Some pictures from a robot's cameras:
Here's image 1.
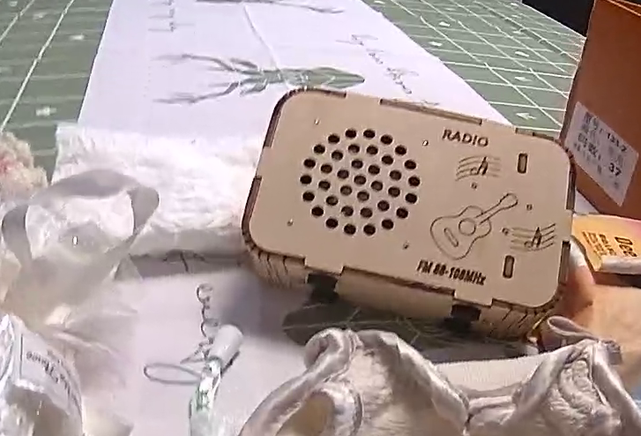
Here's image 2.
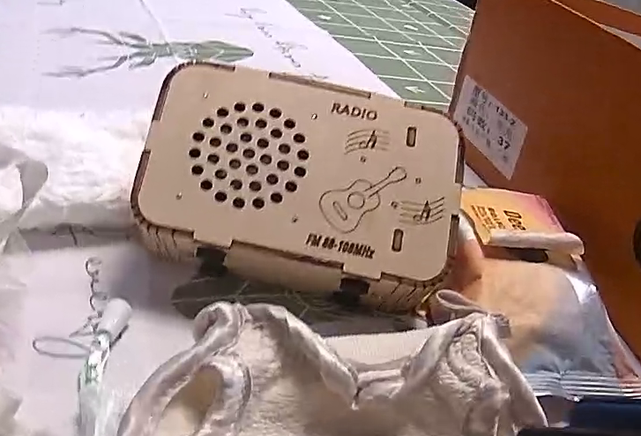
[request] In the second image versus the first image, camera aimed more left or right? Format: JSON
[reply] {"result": "right"}
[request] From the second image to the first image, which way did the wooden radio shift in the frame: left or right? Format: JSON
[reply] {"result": "right"}
